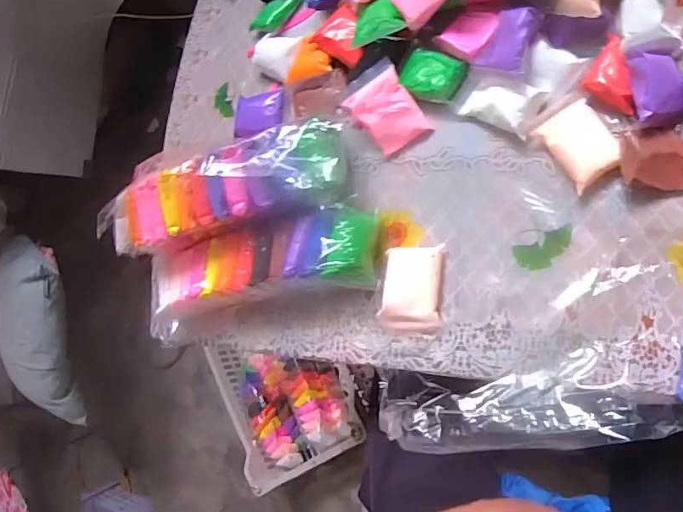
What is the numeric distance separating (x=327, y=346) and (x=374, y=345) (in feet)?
0.164

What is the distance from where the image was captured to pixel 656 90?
0.999ft

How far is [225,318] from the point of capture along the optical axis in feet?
1.766

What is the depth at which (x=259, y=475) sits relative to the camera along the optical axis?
43.01 inches

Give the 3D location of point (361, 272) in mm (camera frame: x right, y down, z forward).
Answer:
(17, 13, 427)

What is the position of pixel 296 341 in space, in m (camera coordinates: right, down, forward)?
(-0.044, 0.078, 0.494)

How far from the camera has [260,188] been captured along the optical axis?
43.1cm

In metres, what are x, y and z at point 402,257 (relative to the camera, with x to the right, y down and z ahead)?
(0.049, 0.002, 0.417)

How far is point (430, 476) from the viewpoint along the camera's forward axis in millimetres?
457

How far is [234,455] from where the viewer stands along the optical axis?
133.3cm

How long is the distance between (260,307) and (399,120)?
0.221m

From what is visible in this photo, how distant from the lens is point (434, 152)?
43.1cm

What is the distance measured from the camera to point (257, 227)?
0.482 m

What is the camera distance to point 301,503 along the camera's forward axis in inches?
47.67
